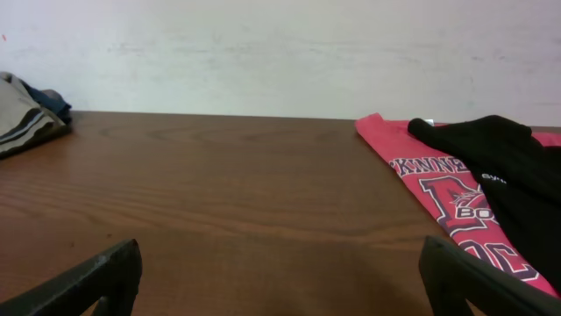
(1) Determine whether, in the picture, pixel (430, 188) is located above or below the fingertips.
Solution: Above
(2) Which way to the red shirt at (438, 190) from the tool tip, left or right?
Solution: Right
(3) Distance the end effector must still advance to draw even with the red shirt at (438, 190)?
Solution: 25.9cm
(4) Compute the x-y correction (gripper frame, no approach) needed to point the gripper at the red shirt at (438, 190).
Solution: Right: 21.5cm, then down: 12.8cm
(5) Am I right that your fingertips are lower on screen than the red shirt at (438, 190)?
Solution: Yes
